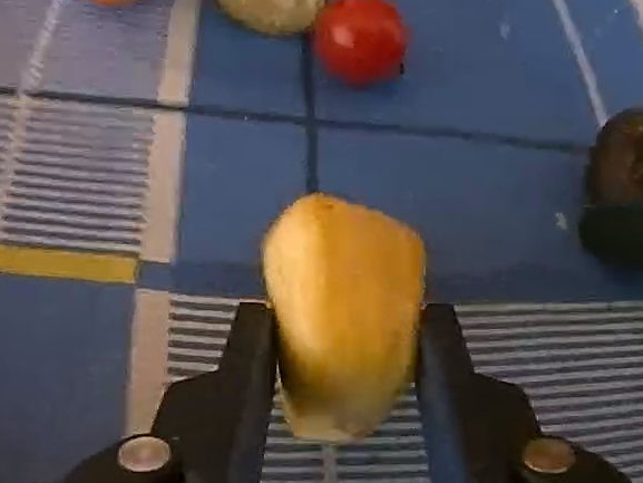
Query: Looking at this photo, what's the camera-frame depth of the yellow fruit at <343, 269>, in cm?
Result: around 11.1 cm
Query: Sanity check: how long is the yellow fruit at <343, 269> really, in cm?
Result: around 4.2 cm
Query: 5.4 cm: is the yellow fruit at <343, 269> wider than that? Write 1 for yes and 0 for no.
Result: 0
